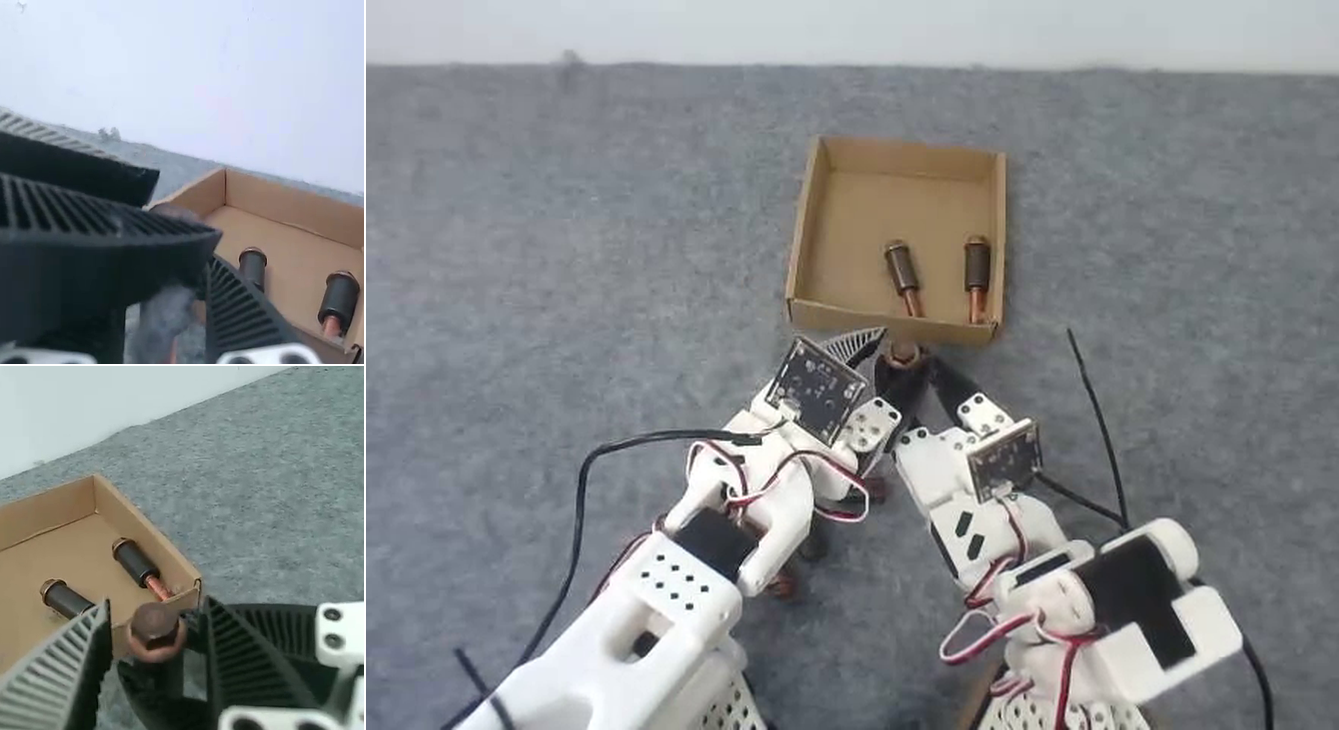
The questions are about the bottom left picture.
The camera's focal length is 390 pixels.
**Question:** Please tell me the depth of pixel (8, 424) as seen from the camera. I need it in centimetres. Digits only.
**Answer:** 38.2

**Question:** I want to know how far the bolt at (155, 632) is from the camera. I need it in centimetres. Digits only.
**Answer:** 11.6

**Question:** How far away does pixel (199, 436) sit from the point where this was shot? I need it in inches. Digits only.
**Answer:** 17.8

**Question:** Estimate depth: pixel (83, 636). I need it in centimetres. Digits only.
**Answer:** 9.9

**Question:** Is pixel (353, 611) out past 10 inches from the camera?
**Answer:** No

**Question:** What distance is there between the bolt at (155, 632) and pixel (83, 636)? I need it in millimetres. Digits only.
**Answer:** 24

